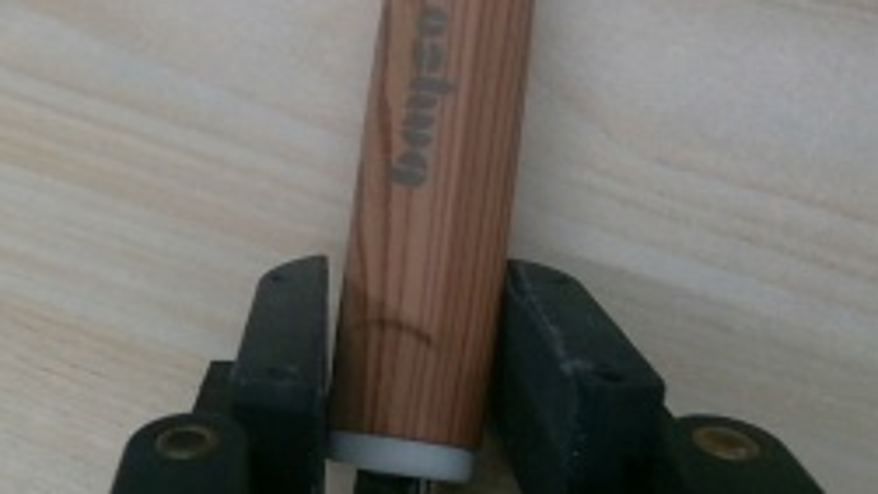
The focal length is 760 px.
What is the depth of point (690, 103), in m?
0.11
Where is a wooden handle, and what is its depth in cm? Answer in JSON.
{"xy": [439, 152], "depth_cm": 8.5}
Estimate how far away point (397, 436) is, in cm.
8.2
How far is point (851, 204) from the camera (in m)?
0.11
